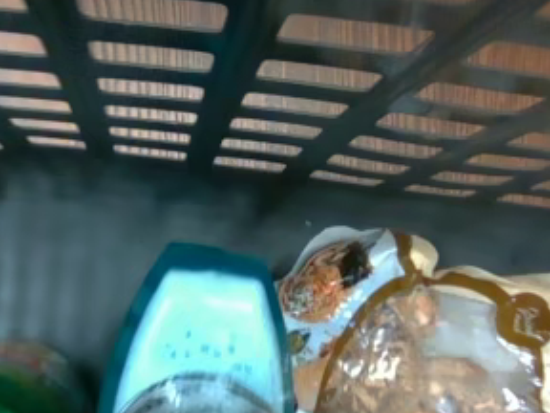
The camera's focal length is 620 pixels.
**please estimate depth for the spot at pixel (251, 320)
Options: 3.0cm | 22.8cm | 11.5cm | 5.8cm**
11.5cm

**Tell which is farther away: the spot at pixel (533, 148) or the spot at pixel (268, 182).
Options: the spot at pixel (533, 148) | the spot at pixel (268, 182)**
the spot at pixel (268, 182)

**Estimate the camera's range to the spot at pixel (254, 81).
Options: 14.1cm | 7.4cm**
14.1cm

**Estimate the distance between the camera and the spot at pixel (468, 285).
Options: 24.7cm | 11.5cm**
24.7cm

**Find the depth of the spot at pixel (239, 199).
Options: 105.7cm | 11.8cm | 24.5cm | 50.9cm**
24.5cm

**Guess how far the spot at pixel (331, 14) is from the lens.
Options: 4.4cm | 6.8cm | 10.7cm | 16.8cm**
10.7cm

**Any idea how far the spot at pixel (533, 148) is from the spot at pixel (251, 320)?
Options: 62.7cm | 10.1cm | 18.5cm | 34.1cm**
10.1cm

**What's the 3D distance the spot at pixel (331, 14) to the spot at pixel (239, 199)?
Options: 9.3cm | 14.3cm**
14.3cm

